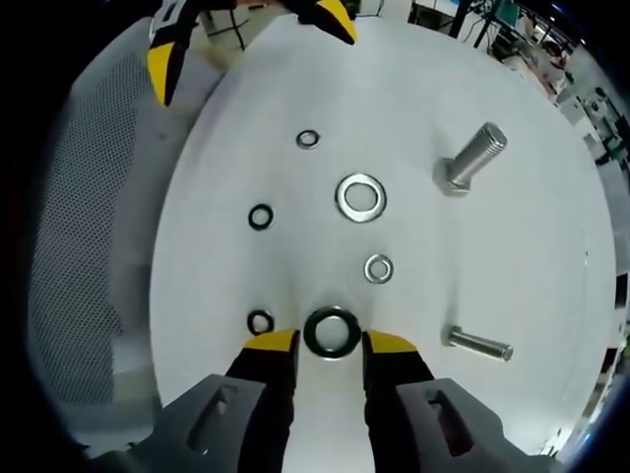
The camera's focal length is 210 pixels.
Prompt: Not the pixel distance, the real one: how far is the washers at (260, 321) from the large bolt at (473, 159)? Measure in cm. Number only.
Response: 17.4

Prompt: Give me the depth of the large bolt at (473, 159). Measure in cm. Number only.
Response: 9.9

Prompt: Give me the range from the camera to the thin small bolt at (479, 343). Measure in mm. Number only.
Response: 81

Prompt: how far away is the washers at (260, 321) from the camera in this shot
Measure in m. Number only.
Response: 0.125

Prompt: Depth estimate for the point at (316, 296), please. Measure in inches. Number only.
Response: 5.0

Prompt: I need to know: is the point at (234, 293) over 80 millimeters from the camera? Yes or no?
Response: yes

